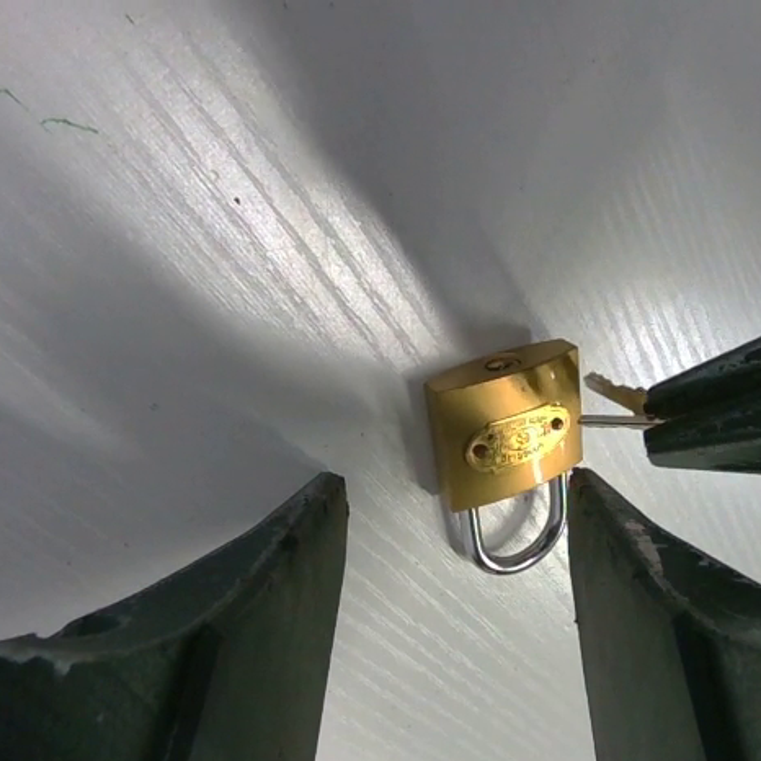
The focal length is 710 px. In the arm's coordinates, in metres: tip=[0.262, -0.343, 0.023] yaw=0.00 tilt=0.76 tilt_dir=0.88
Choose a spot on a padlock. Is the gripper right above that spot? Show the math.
Padlock: pixel (507, 399)
Where the gripper would land: (434, 467)
Error right in the image ≈ 0.015 m
Error up in the image ≈ 0.015 m
Image right, in the arm's axes = (cos(yaw), sin(yaw)) = (cos(0.00), sin(0.00)) = (1.000, 0.000)
Image up, in the arm's axes = (-sin(yaw), cos(yaw)) = (0.000, 1.000)
Move = error right × image right + error up × image up = 0.015 × (1.000, 0.000) + 0.015 × (0.000, 1.000) = (0.015, 0.015) m
New position = tip + move = (0.262, -0.343) + (0.015, 0.015) = (0.277, -0.328) m
Length of the move = √(0.015² + 0.015²) = 0.021 m
Lined up (within 0.02 m)? 0.021 ≥ 0.02, so no
